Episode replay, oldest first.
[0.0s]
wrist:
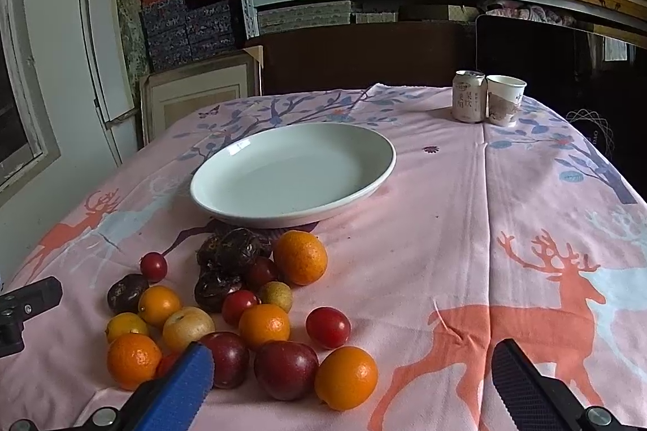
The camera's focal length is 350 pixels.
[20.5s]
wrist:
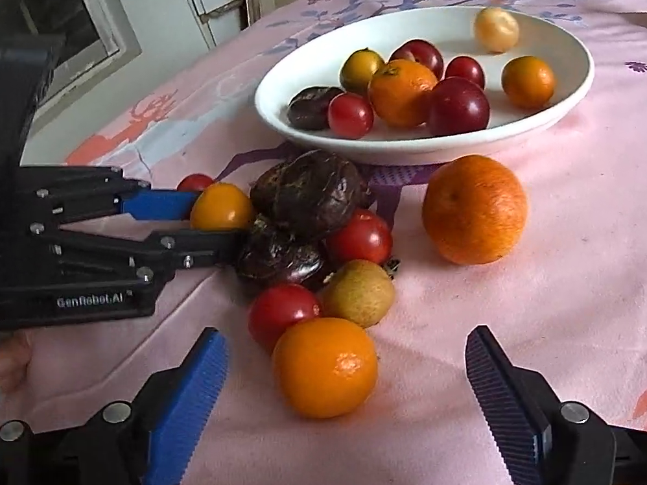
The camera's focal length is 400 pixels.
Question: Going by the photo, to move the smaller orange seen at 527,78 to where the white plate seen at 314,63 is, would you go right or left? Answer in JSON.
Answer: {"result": "left"}

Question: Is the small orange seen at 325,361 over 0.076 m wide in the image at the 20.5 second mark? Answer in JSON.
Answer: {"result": false}

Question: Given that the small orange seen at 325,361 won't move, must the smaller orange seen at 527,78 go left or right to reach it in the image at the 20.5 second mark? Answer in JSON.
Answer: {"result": "left"}

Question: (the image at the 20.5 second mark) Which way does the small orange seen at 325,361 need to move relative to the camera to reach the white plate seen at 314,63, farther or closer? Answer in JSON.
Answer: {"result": "farther"}

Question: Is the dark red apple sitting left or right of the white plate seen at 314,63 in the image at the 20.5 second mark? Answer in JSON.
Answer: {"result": "right"}

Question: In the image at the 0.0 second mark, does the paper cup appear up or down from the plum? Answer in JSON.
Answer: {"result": "up"}

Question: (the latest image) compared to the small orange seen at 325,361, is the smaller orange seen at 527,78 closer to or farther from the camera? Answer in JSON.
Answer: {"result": "farther"}

